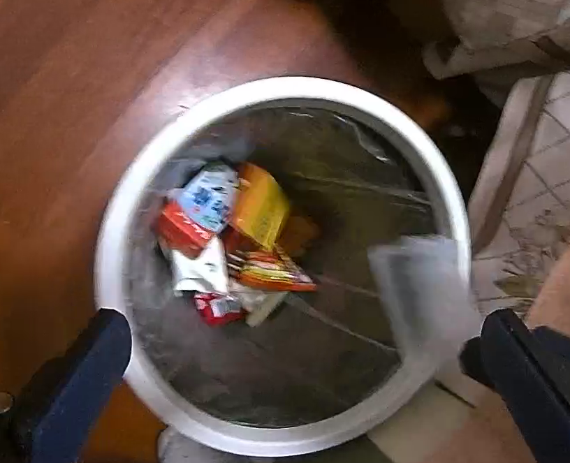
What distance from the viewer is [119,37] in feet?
1.505

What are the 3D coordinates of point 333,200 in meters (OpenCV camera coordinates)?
(0.045, -0.029, 0.399)

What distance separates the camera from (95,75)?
1.491 feet

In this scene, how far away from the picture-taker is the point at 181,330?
1.165ft

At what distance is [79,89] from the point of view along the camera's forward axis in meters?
0.450

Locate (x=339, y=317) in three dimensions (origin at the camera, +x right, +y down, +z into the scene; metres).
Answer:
(0.051, 0.083, 0.405)

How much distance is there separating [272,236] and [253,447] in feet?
0.748

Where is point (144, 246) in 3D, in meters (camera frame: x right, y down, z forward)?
(-0.116, 0.014, 0.343)

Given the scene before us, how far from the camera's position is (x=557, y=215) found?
1.113 ft

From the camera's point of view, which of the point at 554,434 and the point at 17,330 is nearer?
the point at 554,434

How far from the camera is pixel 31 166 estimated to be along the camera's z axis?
438 mm

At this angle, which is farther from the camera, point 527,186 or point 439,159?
point 527,186

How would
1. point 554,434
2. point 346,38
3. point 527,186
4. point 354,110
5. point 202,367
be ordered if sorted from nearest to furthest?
point 554,434 < point 354,110 < point 202,367 < point 527,186 < point 346,38

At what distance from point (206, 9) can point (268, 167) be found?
0.254 m

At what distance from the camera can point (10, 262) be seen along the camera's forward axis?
0.437 meters

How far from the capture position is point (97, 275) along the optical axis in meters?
0.221

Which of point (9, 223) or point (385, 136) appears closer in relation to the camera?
point (385, 136)

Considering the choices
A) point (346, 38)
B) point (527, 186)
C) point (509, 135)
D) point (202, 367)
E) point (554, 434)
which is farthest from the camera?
point (346, 38)

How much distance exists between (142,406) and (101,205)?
0.258 metres

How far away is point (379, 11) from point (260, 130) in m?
0.396

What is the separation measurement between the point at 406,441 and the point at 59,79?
0.518 metres

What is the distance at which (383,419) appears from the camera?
0.290 m

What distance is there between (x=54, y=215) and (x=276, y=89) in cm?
34.8
